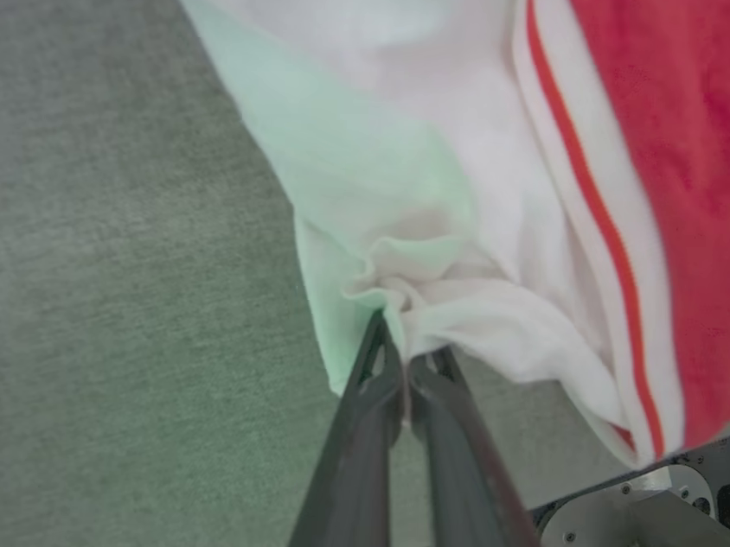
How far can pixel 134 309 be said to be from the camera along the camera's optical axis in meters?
0.112

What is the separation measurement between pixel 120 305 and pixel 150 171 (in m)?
0.034

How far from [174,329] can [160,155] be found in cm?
4.3

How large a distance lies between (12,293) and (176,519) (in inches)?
2.84

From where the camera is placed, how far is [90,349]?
0.369 ft

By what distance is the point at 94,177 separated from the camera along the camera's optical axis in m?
0.106

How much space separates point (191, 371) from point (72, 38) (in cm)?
8.6

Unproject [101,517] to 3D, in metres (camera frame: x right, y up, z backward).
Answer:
(-0.070, -0.065, -0.120)

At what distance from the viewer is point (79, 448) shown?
0.383 feet

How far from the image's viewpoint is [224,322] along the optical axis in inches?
4.46

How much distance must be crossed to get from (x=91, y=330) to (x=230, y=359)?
3.4 cm

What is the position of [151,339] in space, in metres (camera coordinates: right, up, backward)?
(-0.054, -0.016, -0.113)

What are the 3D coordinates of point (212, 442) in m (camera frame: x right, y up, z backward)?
(-0.041, -0.045, -0.119)

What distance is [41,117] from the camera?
0.104 metres

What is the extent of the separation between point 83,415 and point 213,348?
3.7cm

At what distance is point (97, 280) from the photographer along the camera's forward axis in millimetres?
110

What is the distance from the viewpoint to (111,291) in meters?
0.111

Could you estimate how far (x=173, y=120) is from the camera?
105 millimetres
